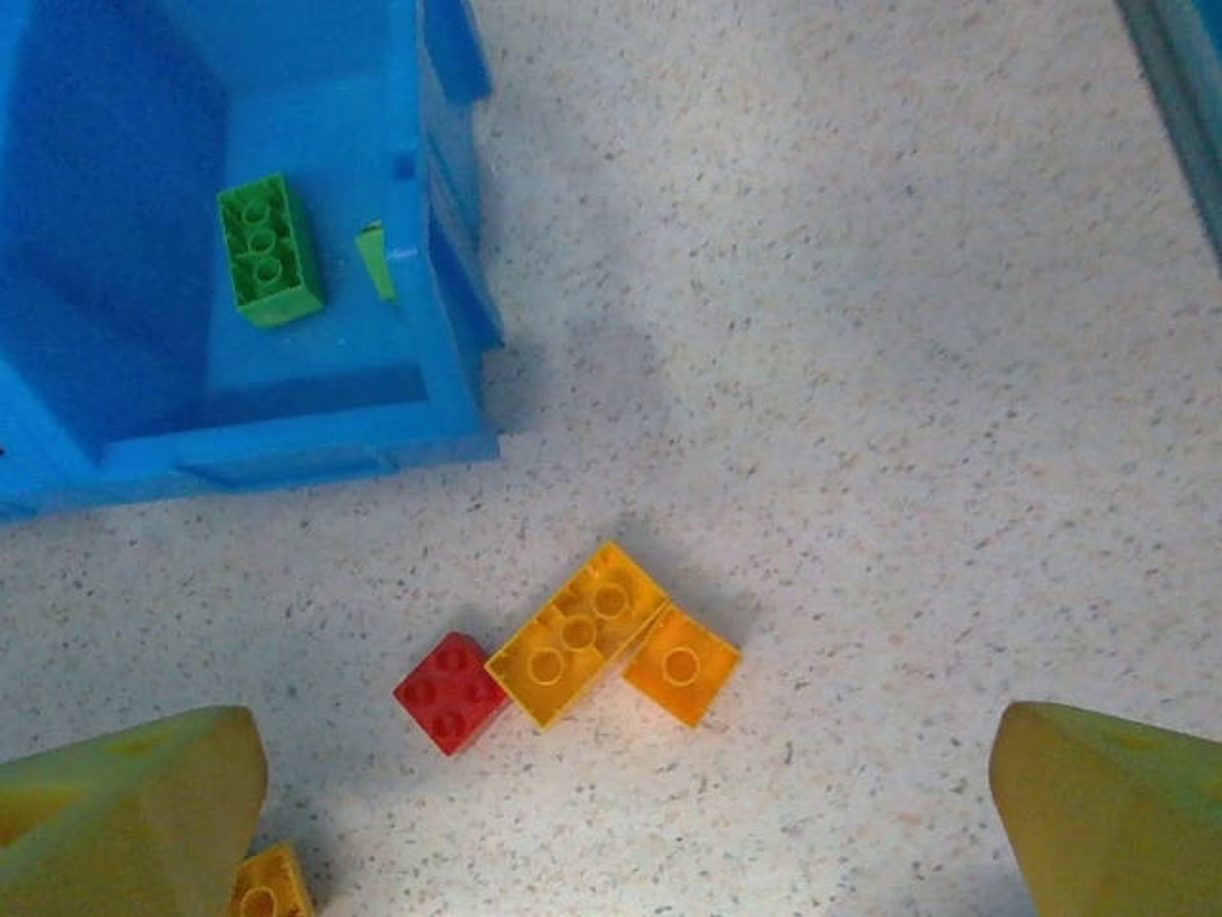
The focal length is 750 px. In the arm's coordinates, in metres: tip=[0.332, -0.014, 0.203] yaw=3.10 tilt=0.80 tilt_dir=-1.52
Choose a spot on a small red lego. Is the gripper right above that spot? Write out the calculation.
Small red lego: at (447, 692)
Where the gripper would land: (673, 731)
Error right in the picture ≈ -0.080 m
Error up in the picture ≈ 0.013 m
Picture right, in the arm's axes = (cos(yaw), sin(yaw)) = (cos(3.10), sin(3.10)) = (-0.999, 0.042)
Picture up, in the arm's axes = (-sin(yaw), cos(yaw)) = (-0.042, -0.999)
Move = error right · picture right + error up · picture up = -0.080 · (-0.999, 0.042) + 0.013 · (-0.042, -0.999) = (0.079, -0.016) m
New position = tip + move = (0.332, -0.014) + (0.079, -0.016) = (0.411, -0.030) m
Distance to move = √(0.079² + (-0.016)²) = 0.081 m
Lined up (within 0.02 m)? 0.081 ≥ 0.02, so no
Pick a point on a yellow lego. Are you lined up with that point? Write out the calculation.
Yellow lego: at (680, 667)
Where the gripper would land: (673, 731)
Error right in the picture ≈ 0.004 m
Error up in the picture ≈ 0.020 m
Picture right, in the arm's axes = (cos(yaw), sin(yaw)) = (cos(3.10), sin(3.10)) = (-0.999, 0.042)
Picture up, in the arm's axes = (-sin(yaw), cos(yaw)) = (-0.042, -0.999)
Move = error right · picture right + error up · picture up = 0.004 · (-0.999, 0.042) + 0.020 · (-0.042, -0.999) = (-0.005, -0.020) m
New position = tip + move = (0.332, -0.014) + (-0.005, -0.020) = (0.327, -0.034) m
Distance to move = √((-0.005)² + (-0.020)²) = 0.021 m
Lined up (within 0.02 m)? 0.021 ≥ 0.02, so no
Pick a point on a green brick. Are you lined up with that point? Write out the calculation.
Green brick: at (273, 268)
Where the gripper would land: (673, 731)
Error right in the picture ≈ -0.168 m
Error up in the picture ≈ 0.191 m
Picture right, in the arm's axes = (cos(yaw), sin(yaw)) = (cos(3.10), sin(3.10)) = (-0.999, 0.042)
Picture up, in the arm's axes = (-sin(yaw), cos(yaw)) = (-0.042, -0.999)
Move = error right · picture right + error up · picture up = -0.168 · (-0.999, 0.042) + 0.191 · (-0.042, -0.999) = (0.160, -0.198) m
New position = tip + move = (0.332, -0.014) + (0.160, -0.198) = (0.492, -0.212) m
Distance to move = √(0.160² + (-0.198)²) = 0.255 m
Lined up (within 0.02 m)? 0.255 ≥ 0.02, so no
